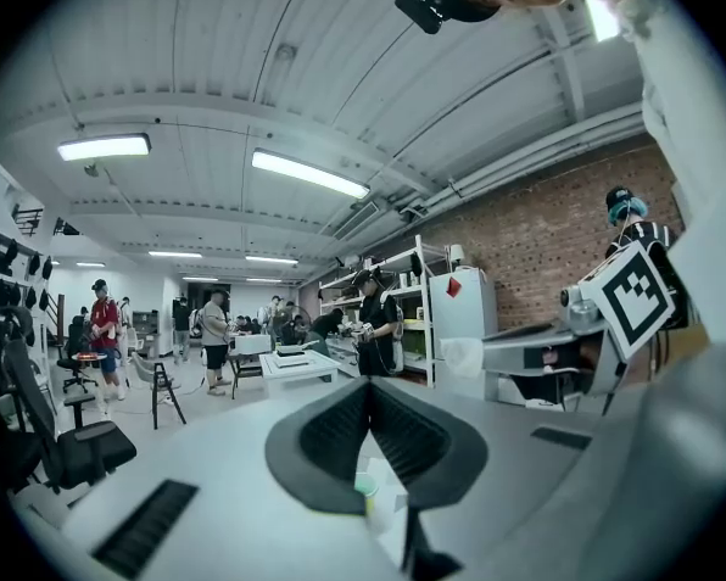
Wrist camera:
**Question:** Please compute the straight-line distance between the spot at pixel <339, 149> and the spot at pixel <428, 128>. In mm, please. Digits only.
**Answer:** 846

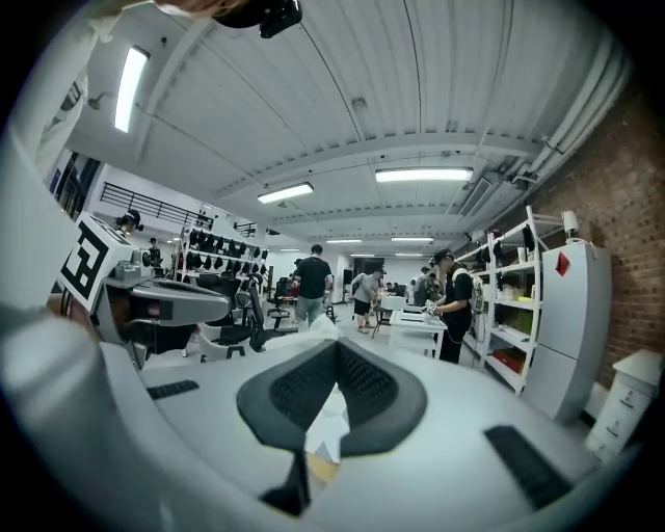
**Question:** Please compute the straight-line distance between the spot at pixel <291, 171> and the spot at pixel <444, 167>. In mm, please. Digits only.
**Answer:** 2045

